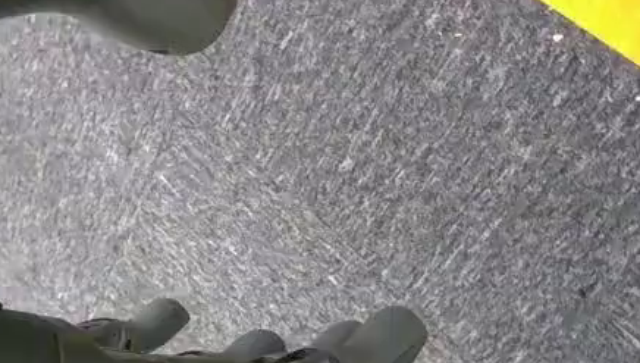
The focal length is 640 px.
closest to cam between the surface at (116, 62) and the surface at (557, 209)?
Closer: the surface at (557, 209)
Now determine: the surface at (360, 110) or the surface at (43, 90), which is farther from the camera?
The surface at (43, 90) is the more distant one.
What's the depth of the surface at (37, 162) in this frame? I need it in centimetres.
The surface at (37, 162) sits about 102.8 cm away.
